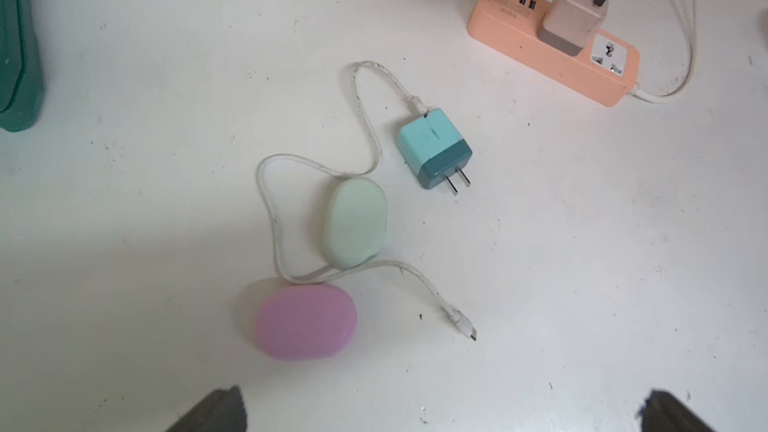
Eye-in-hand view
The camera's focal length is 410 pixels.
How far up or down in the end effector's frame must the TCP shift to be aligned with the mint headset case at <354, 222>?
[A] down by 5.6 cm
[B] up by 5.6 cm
[A] down by 5.6 cm
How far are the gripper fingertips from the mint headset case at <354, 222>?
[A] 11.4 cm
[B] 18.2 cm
[B] 18.2 cm
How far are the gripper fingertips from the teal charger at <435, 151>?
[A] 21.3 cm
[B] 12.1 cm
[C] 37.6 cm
[A] 21.3 cm
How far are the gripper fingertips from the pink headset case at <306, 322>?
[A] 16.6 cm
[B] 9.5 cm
[A] 16.6 cm
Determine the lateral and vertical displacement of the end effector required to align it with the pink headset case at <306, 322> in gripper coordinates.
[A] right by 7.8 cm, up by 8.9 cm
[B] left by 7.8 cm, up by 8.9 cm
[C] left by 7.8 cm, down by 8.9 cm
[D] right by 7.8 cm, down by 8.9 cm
[C] left by 7.8 cm, down by 8.9 cm
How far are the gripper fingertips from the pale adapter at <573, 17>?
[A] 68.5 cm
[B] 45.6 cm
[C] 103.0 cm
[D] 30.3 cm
[D] 30.3 cm
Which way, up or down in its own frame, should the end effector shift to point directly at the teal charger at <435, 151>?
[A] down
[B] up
[A] down
